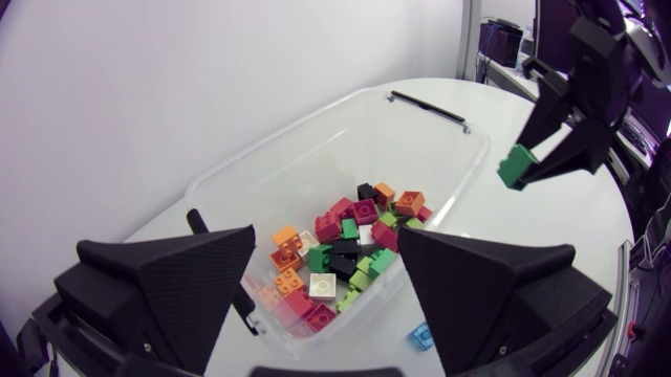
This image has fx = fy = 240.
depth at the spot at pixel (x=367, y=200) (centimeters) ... 34.0
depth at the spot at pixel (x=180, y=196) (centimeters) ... 45.8
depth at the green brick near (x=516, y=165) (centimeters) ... 13.6
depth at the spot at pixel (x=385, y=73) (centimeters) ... 78.2
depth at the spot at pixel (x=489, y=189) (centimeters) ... 37.9
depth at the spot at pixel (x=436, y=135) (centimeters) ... 27.0
